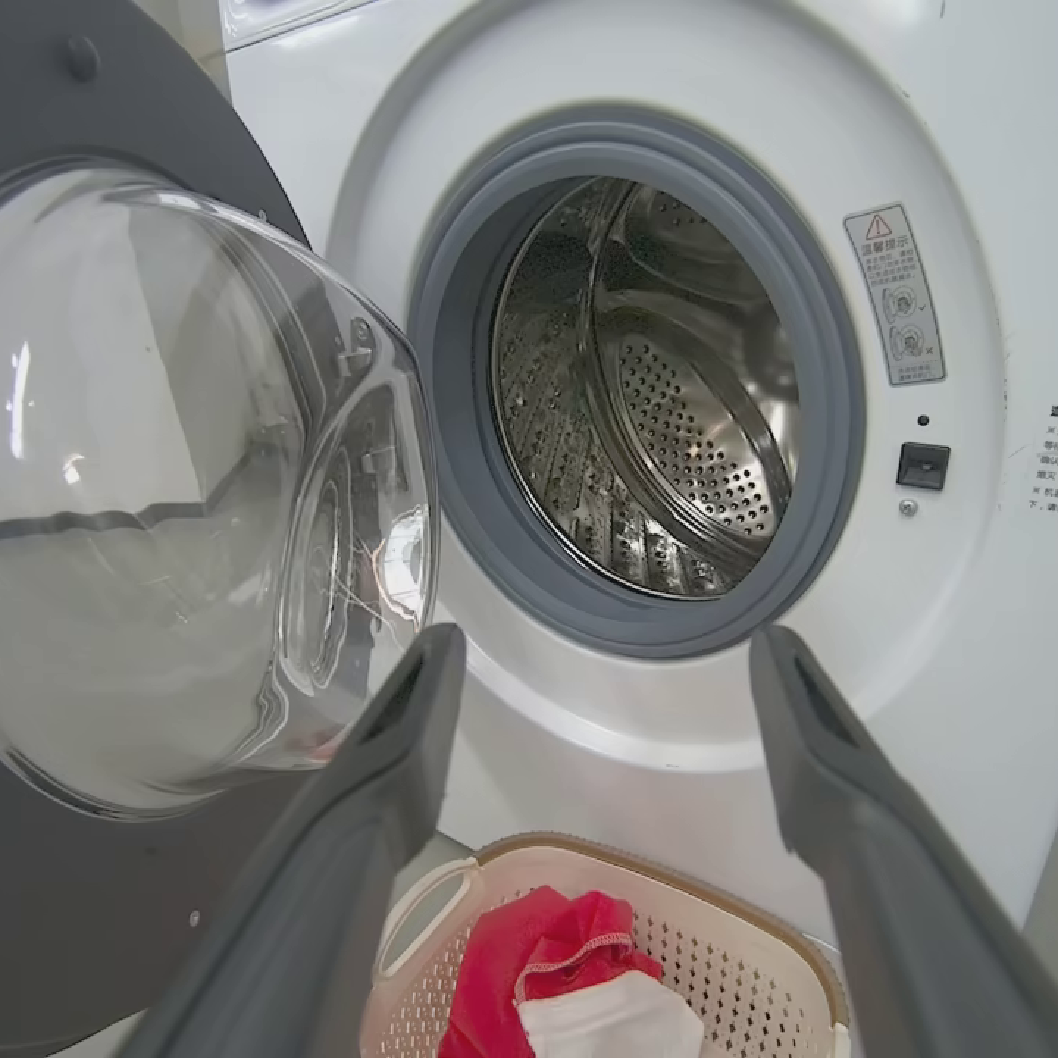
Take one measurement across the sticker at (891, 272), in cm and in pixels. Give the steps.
Physical span: about 8.1 cm
Opposite edges: (874, 211), (922, 381)
Apparent span = sqrt((922 - 874)^2 + (381 - 211)^2) = 177 px
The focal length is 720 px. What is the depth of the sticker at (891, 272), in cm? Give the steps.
Distance = focal length * physical span / apparent span = 720 * 8.1 / 177 = 32.9 cm
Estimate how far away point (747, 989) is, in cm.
48.5
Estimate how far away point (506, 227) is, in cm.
47.3
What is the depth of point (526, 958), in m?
0.436
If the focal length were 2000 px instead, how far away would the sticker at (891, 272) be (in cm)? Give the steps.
Distance = focal length * physical span / apparent span = 2000 * 8.1 / 177 = 91.5 cm
